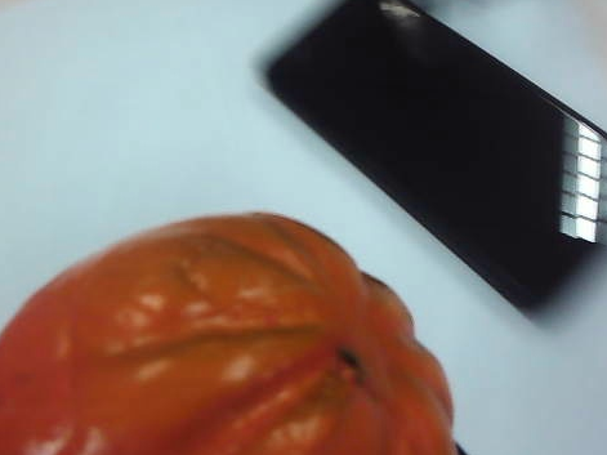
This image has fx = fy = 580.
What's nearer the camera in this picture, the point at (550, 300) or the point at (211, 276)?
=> the point at (211, 276)
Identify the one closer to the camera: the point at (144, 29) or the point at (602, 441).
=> the point at (602, 441)
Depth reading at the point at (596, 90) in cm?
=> 27.6 cm
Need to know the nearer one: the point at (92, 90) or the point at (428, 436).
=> the point at (428, 436)
